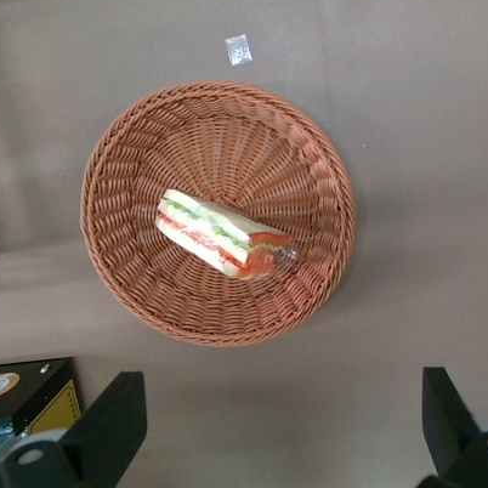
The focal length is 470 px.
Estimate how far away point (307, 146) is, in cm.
51.0
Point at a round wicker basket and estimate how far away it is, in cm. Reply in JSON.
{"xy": [131, 165], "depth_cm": 52.9}
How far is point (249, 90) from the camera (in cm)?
47.9
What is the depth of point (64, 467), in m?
0.10
